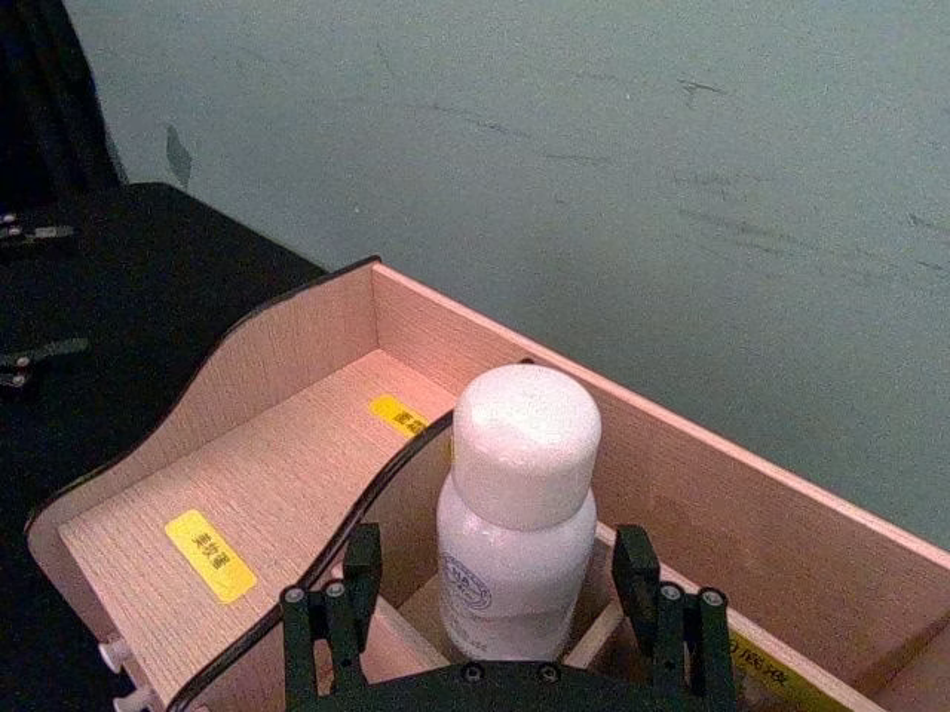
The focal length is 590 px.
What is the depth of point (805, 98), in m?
0.247
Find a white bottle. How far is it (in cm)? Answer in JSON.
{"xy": [515, 518], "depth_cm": 13.9}
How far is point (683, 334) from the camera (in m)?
0.342
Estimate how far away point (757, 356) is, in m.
0.317
